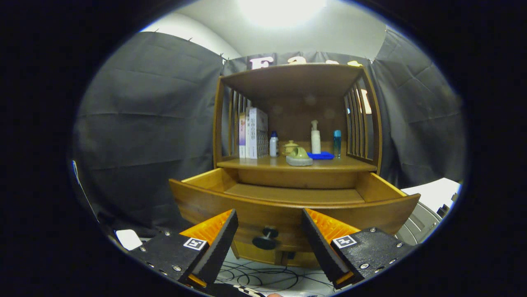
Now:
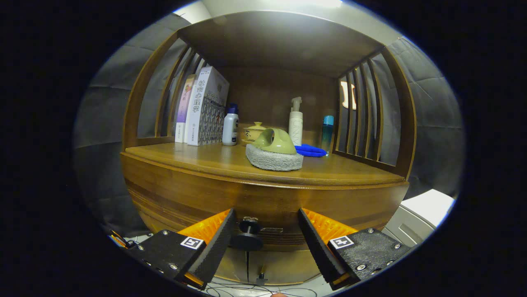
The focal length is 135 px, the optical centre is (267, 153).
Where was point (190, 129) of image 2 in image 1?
[251, 150]
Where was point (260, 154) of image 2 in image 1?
[292, 160]
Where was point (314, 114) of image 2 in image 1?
[330, 128]
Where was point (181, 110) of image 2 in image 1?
[241, 137]
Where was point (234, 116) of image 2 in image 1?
[276, 139]
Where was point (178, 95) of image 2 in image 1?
[237, 127]
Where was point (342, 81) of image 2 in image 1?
[345, 99]
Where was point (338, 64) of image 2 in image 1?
[338, 88]
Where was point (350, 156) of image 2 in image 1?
[354, 156]
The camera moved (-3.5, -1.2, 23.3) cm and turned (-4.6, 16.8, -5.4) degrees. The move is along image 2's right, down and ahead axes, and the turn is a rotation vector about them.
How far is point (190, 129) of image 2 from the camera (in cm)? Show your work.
In image 1: (251, 150)
Lens distortion: too large to triangulate
Depth by eye ≈ 29.2 cm
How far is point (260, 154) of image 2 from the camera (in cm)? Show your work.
In image 1: (292, 160)
Lens distortion: small
Corrected for the turn = (292, 160) rotated by (4.6, -16.8, 5.4) degrees = (252, 150)
Parallax in x = 252 - 260 = -8 px, too small to triangulate
Depth by eye ≈ 17.3 cm
